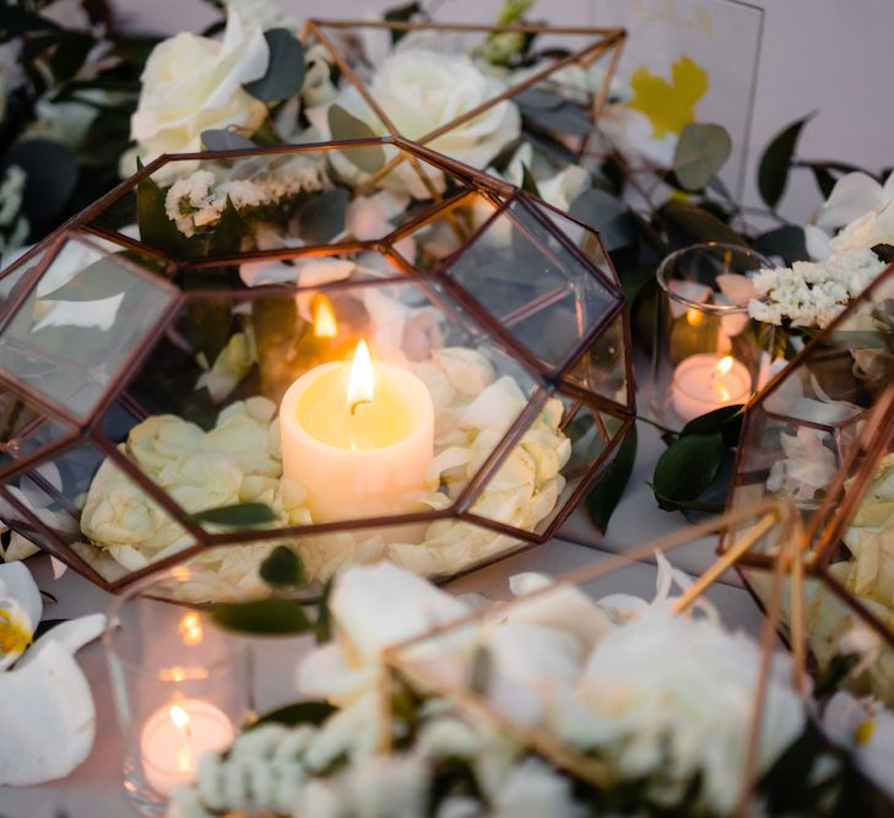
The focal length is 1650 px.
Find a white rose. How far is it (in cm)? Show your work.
Location: (433, 107)
Opposite edges: (308, 112), (519, 124)
Apparent size = sqrt((519 - 308)^2 + (124 - 112)^2) = 211 px
Actual size ≈ 11.0 cm
Depth = focal length * actual size / apparent size = 1650 * 11.0 / 211 = 86.0 cm
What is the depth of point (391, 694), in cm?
57.2
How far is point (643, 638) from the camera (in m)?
0.565
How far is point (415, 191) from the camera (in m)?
0.827
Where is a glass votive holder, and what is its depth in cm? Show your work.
Location: (705, 332)
Opposite edges: (686, 423), (718, 244)
Apparent size = sqrt((718 - 686)^2 + (423 - 244)^2) = 182 px
Actual size ≈ 9.2 cm
Depth = focal length * actual size / apparent size = 1650 * 9.2 / 182 = 83.4 cm
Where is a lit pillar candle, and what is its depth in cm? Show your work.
Location: (357, 438)
Opposite edges: (358, 344), (362, 516)
Apparent size = sqrt((362 - 358)^2 + (516 - 344)^2) = 172 px
Actual size ≈ 7.7 cm
Depth = focal length * actual size / apparent size = 1650 * 7.7 / 172 = 73.9 cm
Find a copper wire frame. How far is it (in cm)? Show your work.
Location: (402, 27)
Opposite edges: (302, 37), (616, 69)
Apparent size = sqrt((616 - 302)^2 + (69 - 37)^2) = 316 px
Actual size ≈ 16.8 cm
Depth = focal length * actual size / apparent size = 1650 * 16.8 / 316 = 87.7 cm
